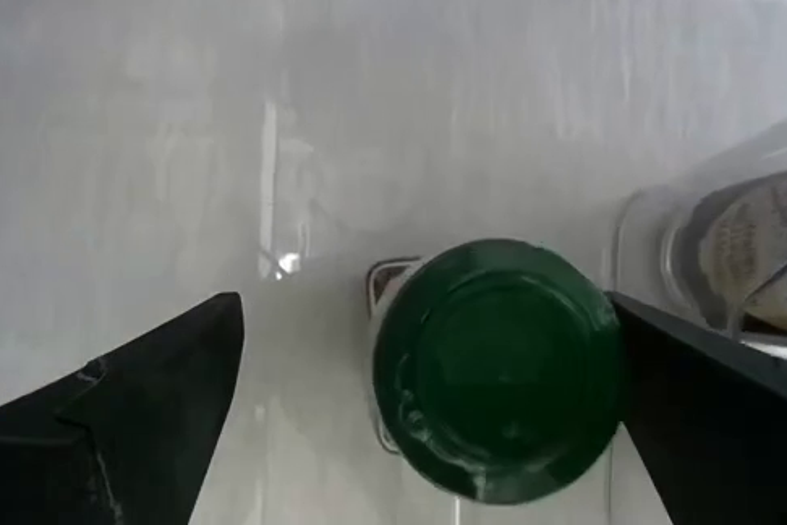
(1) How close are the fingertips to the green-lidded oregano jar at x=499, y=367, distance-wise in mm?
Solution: 28
